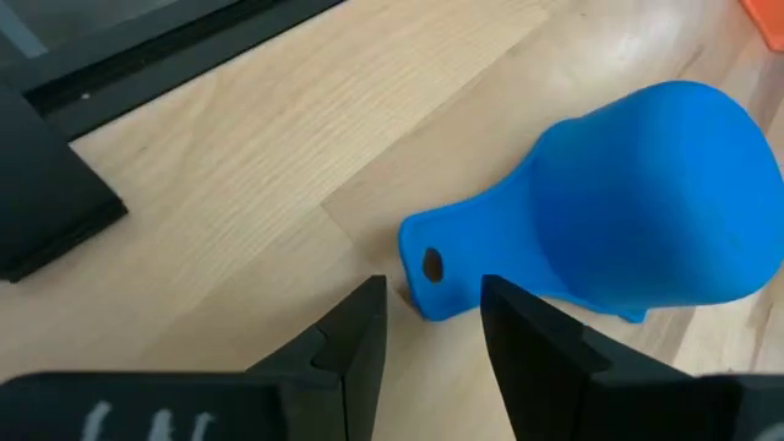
**Question:** How distant is the larger blue cup near (648, 210) from the gripper fingertips?
A. 3.1 centimeters
B. 6.0 centimeters
C. 11.7 centimeters
**Answer:** B.

